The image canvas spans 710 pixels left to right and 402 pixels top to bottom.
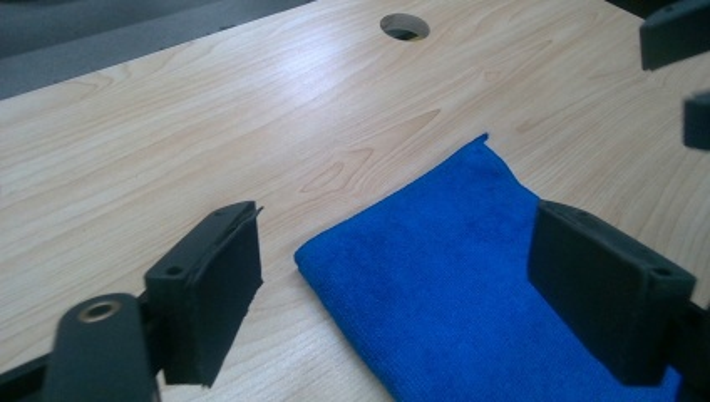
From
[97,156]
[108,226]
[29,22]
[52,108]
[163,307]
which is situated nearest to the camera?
[163,307]

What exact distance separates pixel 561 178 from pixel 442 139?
0.088m

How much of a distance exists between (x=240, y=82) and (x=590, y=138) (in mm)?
280

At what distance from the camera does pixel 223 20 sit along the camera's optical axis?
1.346 meters

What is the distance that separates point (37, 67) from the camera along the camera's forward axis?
3.690 ft

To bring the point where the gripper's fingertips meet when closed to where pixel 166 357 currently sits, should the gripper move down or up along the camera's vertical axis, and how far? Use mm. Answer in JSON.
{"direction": "down", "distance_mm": 23}

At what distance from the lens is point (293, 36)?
0.331 meters

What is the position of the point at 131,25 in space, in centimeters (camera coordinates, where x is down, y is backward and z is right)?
(-62.2, -128.0, -79.6)

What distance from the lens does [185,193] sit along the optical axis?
0.225 metres

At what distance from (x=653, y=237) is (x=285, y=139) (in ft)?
0.834

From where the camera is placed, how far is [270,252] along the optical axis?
0.679 ft

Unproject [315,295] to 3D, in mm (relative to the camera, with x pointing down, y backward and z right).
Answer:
(51, -195, -21)

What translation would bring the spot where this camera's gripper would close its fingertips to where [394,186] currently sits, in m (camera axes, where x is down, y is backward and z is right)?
(-0.017, -0.128, 0.016)

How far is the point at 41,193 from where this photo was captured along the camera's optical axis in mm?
216

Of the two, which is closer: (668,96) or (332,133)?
(332,133)

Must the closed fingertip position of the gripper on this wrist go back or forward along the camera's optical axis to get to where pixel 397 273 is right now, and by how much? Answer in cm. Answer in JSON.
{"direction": "forward", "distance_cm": 8.9}

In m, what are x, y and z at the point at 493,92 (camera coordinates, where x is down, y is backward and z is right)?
(-0.092, -0.308, 0.117)

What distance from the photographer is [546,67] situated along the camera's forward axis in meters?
0.336

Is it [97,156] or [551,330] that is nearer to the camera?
[551,330]

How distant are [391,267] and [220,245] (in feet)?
0.452

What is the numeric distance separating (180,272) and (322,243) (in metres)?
0.134

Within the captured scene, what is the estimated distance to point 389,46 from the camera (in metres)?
0.334

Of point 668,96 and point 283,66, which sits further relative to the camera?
point 668,96

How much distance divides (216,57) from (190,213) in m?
0.155

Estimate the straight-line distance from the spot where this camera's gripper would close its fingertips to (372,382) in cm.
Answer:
9.9

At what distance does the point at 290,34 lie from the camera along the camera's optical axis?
0.331 meters

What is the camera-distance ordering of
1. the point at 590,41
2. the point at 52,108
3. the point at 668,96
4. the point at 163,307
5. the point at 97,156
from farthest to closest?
1. the point at 590,41
2. the point at 668,96
3. the point at 52,108
4. the point at 97,156
5. the point at 163,307
